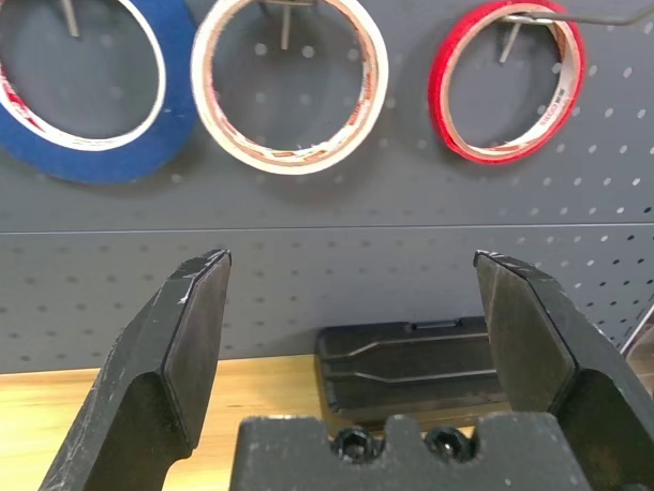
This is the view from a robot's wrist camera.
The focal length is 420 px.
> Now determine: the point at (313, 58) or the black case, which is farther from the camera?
The more distant is the black case.
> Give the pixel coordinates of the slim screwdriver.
The camera can't see the slim screwdriver from here.
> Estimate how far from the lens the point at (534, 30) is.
230 mm.
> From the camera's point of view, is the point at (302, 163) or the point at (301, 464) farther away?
The point at (302, 163) is further.
